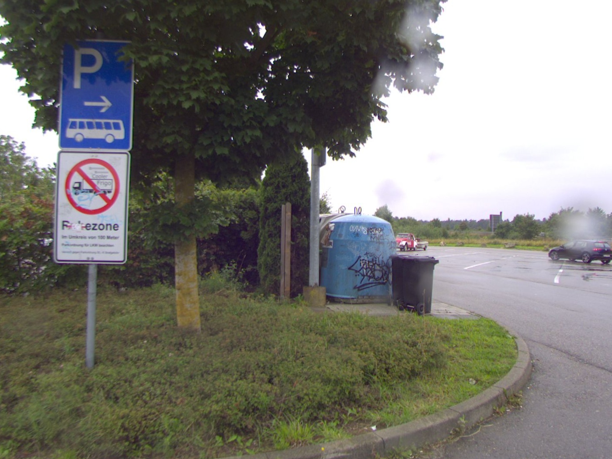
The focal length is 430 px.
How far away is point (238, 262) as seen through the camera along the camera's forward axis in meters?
10.3

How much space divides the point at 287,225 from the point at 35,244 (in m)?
5.21

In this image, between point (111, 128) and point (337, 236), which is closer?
point (111, 128)

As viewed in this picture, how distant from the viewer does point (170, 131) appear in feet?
12.8

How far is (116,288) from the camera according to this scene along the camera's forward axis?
7.78 metres

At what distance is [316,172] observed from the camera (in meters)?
8.00

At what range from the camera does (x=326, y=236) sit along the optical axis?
838cm

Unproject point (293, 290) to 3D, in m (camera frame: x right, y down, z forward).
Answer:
(-0.25, 1.13, 8.42)

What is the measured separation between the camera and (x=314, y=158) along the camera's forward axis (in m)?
7.98

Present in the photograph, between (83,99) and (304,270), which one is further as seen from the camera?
(304,270)

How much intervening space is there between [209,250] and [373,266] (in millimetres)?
3564

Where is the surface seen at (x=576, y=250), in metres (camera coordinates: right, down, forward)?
(18.12, 1.34, 29.33)

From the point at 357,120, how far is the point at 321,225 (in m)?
5.02

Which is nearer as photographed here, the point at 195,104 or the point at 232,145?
the point at 195,104

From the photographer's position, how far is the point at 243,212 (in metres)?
9.64

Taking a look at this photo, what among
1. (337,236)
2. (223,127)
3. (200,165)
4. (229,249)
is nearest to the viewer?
(223,127)

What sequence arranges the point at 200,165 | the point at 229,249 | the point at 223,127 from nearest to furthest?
the point at 223,127 → the point at 200,165 → the point at 229,249

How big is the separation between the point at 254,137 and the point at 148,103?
0.99 metres

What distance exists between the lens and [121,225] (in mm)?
3567

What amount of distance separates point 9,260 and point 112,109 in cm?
137

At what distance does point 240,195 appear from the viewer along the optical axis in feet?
32.0

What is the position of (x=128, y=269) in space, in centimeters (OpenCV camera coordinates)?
(-327, 70, 797)

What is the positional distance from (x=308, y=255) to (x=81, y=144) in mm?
5420
